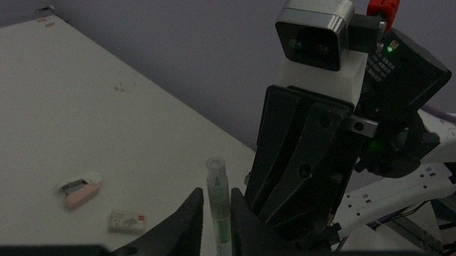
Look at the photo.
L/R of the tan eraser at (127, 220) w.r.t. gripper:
left
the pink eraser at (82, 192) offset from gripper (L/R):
left by 0.218 meters
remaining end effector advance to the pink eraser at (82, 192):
0.185 meters
